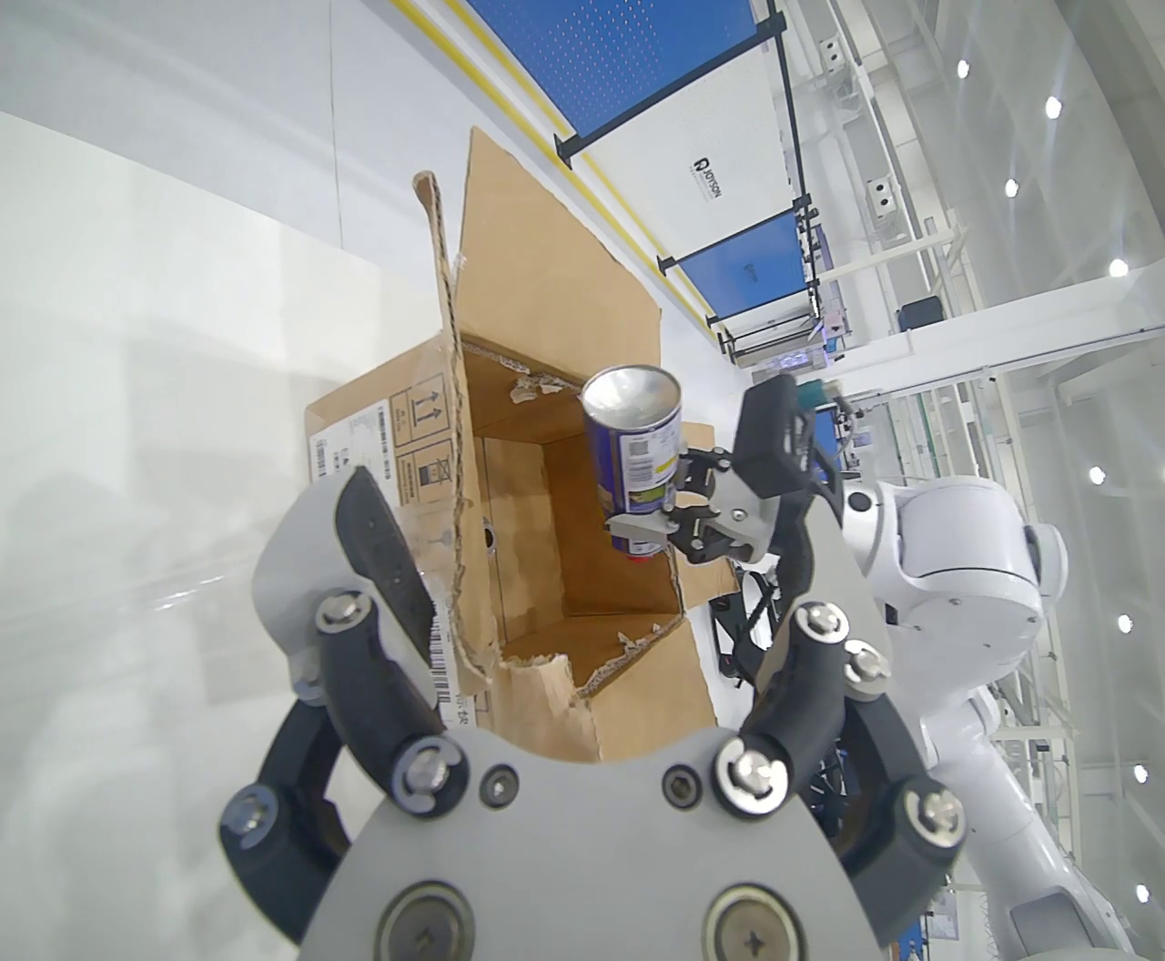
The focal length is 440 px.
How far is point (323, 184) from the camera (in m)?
1.03
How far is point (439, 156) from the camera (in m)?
1.45
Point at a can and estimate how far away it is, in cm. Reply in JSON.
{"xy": [629, 405], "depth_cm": 27.9}
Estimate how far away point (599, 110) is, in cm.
207.9
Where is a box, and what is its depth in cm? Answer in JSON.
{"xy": [572, 642], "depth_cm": 41.9}
